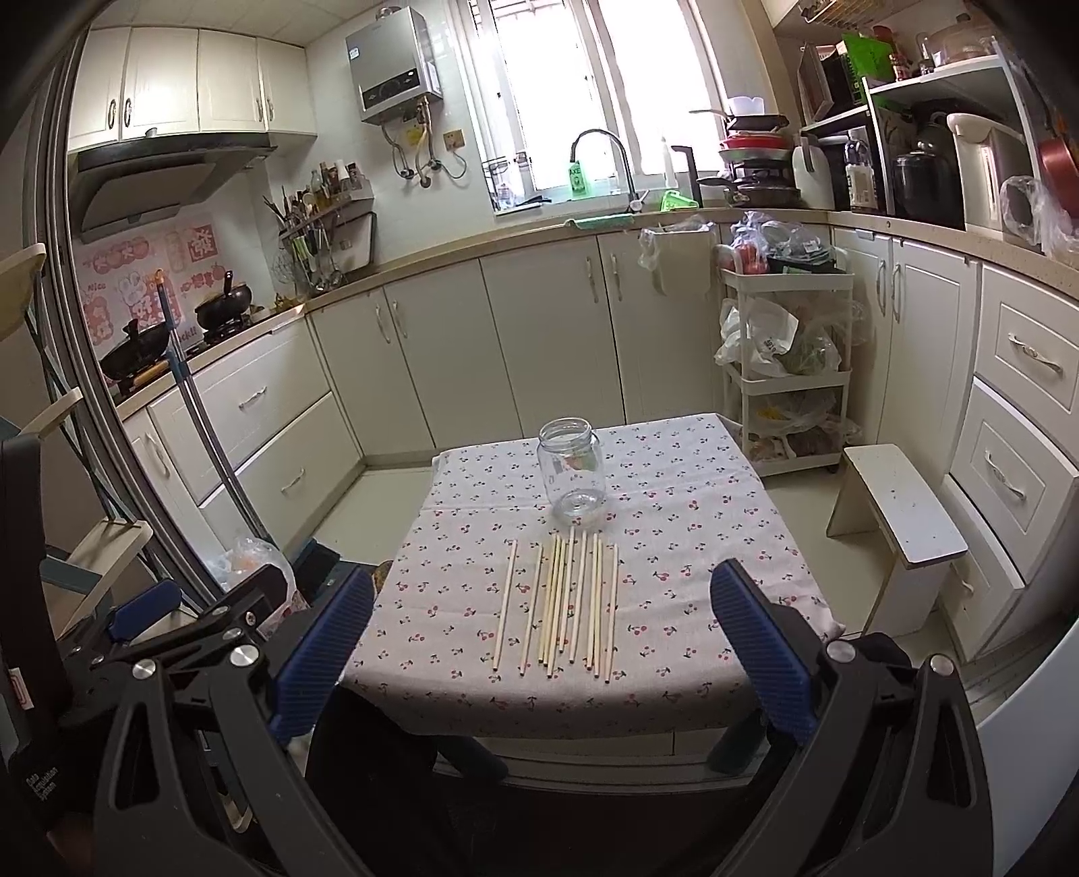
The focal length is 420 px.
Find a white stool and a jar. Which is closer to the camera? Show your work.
White stool: pixel (882, 491), depth: about 64.3 cm
Jar: pixel (571, 455), depth: about 51.7 cm
Comparison: 51.7 < 64.3
Closer to the camera: jar
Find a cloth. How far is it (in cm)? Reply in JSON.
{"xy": [687, 504], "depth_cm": 53.5}
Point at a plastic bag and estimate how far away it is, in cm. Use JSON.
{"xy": [249, 555], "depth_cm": 75.9}
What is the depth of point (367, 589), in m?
0.11
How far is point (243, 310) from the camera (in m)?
1.25
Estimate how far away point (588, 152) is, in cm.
143.7
